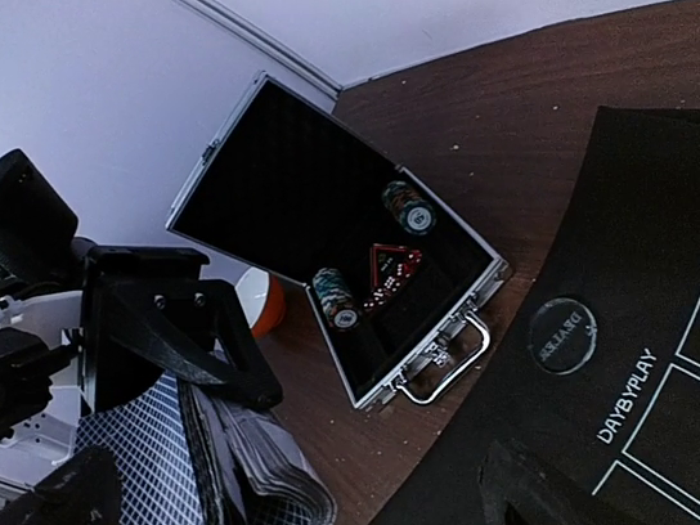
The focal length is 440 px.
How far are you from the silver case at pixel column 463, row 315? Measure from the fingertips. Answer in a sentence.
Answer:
The silver case is located 31.3 cm from the end effector's fingertips.
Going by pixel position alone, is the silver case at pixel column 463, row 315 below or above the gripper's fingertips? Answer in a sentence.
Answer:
In the camera image, the silver case at pixel column 463, row 315 is above the gripper's fingertips.
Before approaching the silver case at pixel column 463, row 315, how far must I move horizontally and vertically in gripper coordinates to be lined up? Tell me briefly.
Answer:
Move the gripper 15.0 cm right and 11.9 cm down.
